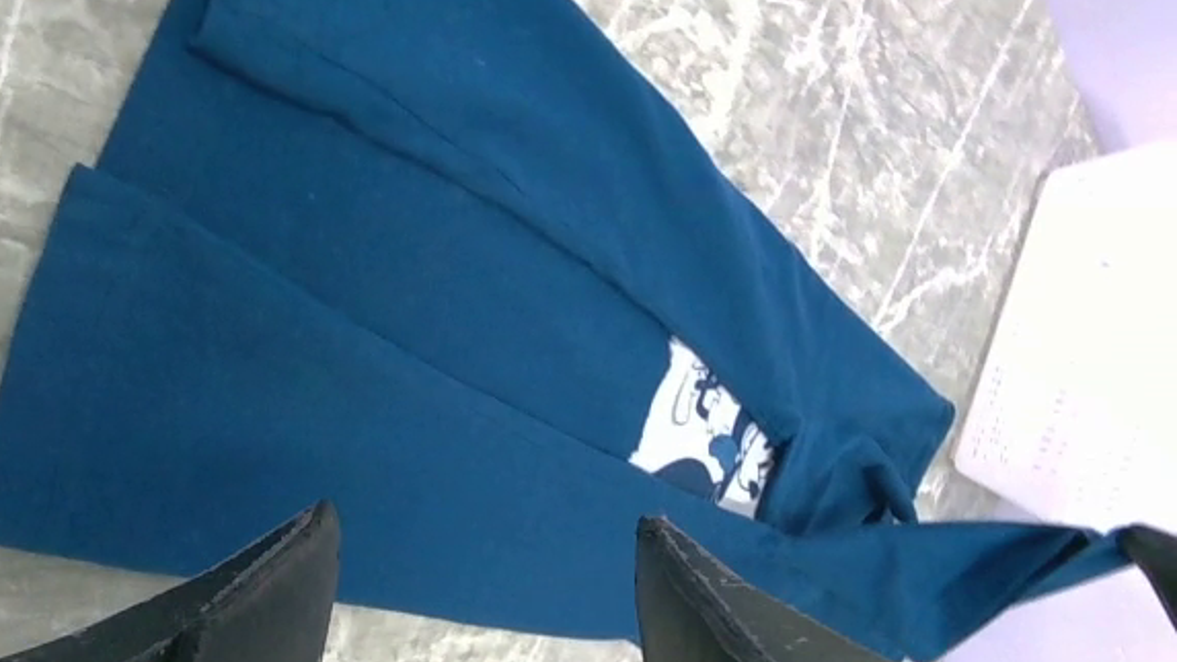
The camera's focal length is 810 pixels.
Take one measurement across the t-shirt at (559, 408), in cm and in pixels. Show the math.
Real size ≈ 25.5 cm
Opposite edges: (524, 632), (617, 52)
Size in the image = √((617 - 524)² + (632 - 52)²) = 587 px
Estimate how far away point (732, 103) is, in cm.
39.7
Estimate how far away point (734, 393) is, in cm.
44.9
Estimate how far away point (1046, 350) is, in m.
0.69
